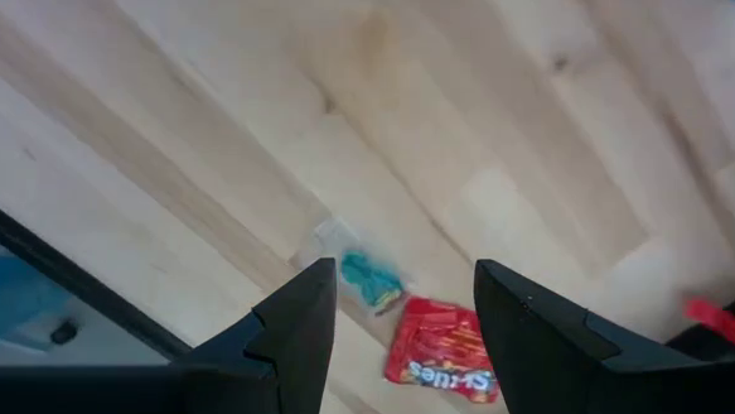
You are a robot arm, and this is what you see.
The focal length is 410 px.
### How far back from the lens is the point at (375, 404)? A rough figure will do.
Close to 30 cm.

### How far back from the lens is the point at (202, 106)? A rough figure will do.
Close to 21 cm.

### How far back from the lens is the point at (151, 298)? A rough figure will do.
Close to 26 cm.

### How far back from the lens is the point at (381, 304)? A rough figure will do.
Close to 26 cm.

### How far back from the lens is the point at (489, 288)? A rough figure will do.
Close to 10 cm.

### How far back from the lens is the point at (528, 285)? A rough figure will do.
Close to 9 cm.

